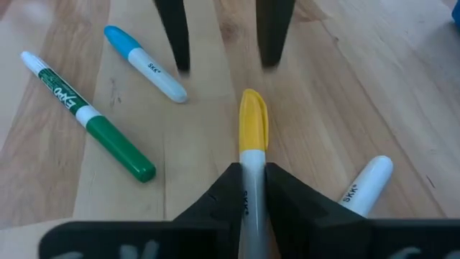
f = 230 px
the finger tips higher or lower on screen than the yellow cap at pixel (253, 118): lower
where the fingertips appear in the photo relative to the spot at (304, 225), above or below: above
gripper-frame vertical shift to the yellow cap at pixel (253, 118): up 2.1 centimeters
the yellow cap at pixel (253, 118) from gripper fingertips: 2.6 centimeters
